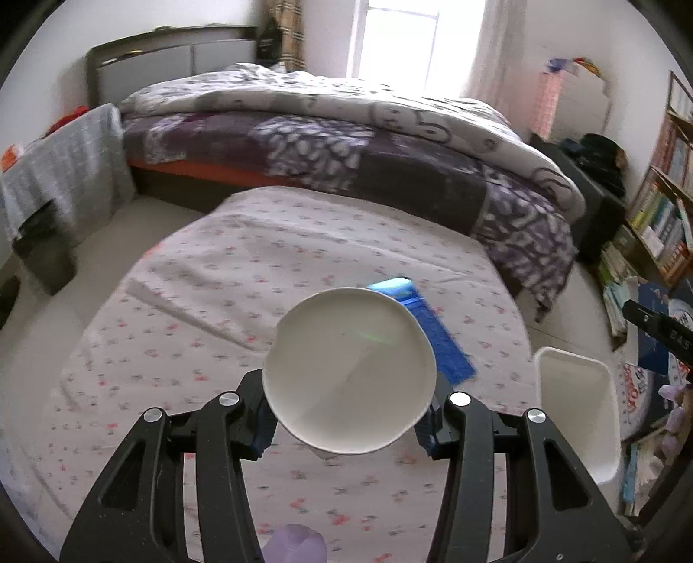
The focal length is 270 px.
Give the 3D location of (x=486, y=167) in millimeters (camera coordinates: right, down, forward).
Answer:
(310, -257, 493)

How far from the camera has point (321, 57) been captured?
1.834 meters

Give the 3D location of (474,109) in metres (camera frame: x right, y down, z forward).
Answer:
(0.678, -0.923, 1.078)

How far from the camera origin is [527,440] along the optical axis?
52 mm

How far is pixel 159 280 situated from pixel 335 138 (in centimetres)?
43.8

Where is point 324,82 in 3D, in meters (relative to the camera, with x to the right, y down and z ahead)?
(-0.115, -1.073, 1.131)

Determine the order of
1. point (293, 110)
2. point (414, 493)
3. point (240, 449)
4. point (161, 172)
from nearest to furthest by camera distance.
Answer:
point (240, 449) < point (414, 493) < point (293, 110) < point (161, 172)

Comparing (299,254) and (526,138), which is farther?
(526,138)

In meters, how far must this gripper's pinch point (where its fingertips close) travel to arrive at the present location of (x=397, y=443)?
0.154

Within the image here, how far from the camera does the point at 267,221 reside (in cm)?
40.6

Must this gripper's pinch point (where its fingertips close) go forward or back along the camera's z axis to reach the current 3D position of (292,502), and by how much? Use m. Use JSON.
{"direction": "forward", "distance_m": 0.040}

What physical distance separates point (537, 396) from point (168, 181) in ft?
3.854

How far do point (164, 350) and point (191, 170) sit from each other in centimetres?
65.3

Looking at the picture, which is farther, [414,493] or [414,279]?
[414,279]

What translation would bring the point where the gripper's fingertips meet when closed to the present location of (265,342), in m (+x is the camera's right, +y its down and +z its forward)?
(-0.087, 0.030, 0.147)

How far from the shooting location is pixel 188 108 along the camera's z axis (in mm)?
720

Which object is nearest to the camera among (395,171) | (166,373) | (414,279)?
(166,373)

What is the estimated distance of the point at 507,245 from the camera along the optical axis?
0.464m

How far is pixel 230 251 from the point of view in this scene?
1.182 feet

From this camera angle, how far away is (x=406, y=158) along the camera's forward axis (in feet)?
1.542

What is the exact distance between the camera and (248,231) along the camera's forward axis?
0.389 metres

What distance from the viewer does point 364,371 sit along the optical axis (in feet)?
0.267

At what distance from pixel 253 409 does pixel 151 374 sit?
249mm

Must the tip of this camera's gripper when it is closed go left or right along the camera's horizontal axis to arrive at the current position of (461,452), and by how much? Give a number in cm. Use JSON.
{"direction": "right", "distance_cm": 2.9}

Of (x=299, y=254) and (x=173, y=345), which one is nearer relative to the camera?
(x=173, y=345)

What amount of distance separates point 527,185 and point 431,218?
25.9 cm

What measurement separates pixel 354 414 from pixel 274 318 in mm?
240
